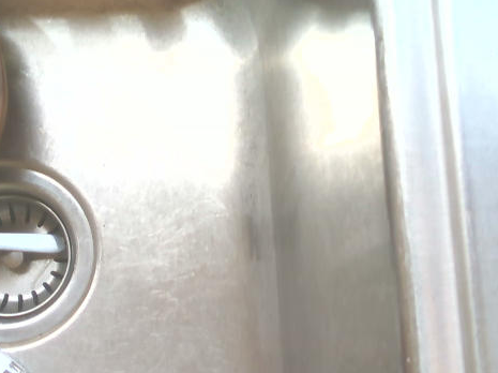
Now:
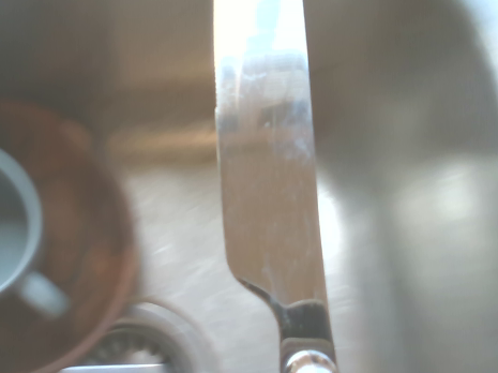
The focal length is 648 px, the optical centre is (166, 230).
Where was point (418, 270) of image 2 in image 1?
[292, 127]
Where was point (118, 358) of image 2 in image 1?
[4, 227]
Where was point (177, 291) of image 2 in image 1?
[59, 156]
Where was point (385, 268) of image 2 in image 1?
[269, 131]
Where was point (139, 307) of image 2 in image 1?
[23, 173]
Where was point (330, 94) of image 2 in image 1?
out of view
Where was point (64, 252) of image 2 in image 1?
out of view
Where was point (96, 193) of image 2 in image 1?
out of view
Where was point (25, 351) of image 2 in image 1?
out of view
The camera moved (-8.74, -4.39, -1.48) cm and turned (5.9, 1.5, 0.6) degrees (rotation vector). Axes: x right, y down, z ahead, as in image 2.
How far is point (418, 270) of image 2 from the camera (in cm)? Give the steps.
Same point in image 1: (292, 127)
Lens distortion: small
Corrected for the turn = (292, 127) rotated by (-5.9, -1.5, -0.6) degrees = (272, 194)
Disparity in x = 272 - 418 = -146 px
Pixels from centre = 272 - 166 = 106 px
Depth = (focal length * move right - pixels from centre * move ahead) / disparity = (648 * (-8.74) - 106 * (-1.48)) / (-146) = (-5663.52 - (-156.88)) / (-146) = -5506.64 / (-146) = 37.7 cm
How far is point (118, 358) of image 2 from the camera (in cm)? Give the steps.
Same point in image 1: (4, 227)
Lens distortion: small
Corrected for the turn = (4, 227) rotated by (-5.9, -1.5, -0.6) degrees = (-15, 296)
Disparity in x = -15 - 118 = -133 px
Pixels from centre = -15 - 166 = -181 px
Depth = (focal length * move right - pixels from centre * move ahead) / disparity = (648 * (-8.74) - (-181) * (-1.48)) / (-133) = (-5663.52 - 267.88) / (-133) = -5931.4 / (-133) = 44.6 cm
